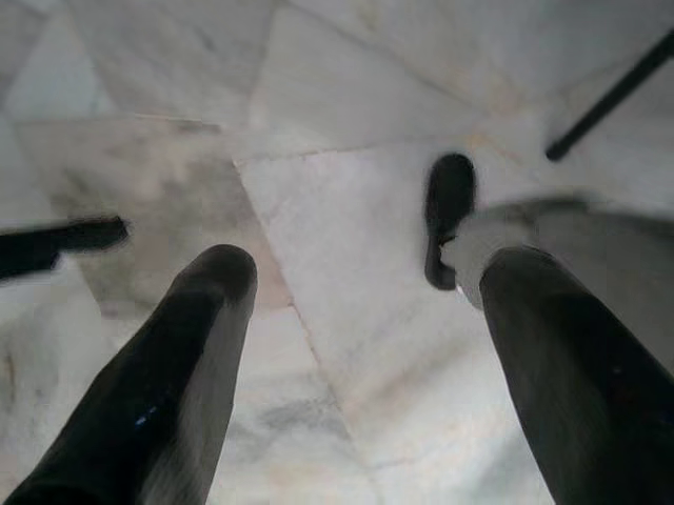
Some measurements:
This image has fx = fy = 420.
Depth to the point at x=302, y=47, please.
58.3cm

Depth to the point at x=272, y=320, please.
63.4cm

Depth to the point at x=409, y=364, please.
62.3cm

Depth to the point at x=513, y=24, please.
55.9cm

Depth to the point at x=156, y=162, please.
62.0cm

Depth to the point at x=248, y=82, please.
59.4cm

